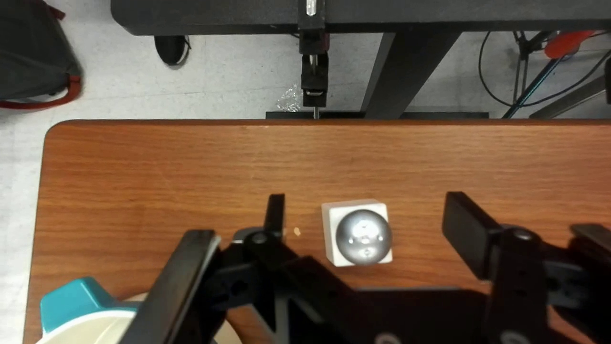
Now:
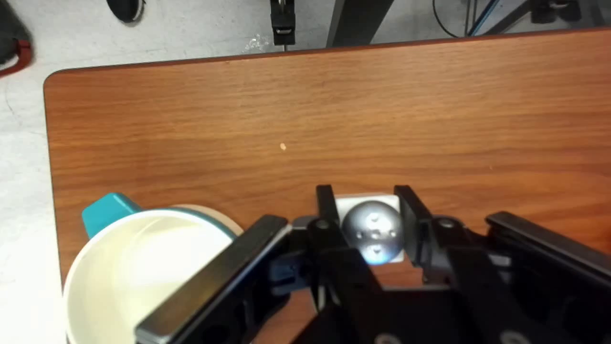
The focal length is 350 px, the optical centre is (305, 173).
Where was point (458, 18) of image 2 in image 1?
[506, 83]
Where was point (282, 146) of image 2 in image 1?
[296, 231]
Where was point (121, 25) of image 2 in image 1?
[165, 67]
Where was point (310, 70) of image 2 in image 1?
[338, 144]
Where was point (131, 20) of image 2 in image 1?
[174, 63]
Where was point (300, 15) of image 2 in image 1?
[339, 69]
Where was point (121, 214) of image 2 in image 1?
[84, 309]
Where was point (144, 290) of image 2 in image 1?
out of view
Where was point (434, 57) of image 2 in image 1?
[489, 141]
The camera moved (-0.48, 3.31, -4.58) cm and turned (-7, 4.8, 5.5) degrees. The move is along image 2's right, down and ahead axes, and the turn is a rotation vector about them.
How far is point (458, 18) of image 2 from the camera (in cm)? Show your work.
Same point in image 1: (506, 83)
Lens distortion: small
Without the rotation = (506, 83) rotated by (7, -4.8, -5.5) degrees = (465, 23)
Shift in x = 465 - 458 = 7 px, too small to triangulate
Estimated depth ≈ 97.7 cm
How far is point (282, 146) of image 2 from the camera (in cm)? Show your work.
Same point in image 1: (296, 231)
Lens distortion: small
Without the rotation = (296, 231) rotated by (7, -4.8, -5.5) degrees = (270, 190)
Shift in y = 190 - 146 = 44 px
Pixels from centre = 190 - 173 = 17 px
Depth = (focal length * move down - pixels from centre * move ahead) / shift = (350 * 3.31 - 17 * (-4.58)) / 44 = (1158.5 - (-77.86)) / 44 = 1236.36 / 44 = 28.1 cm
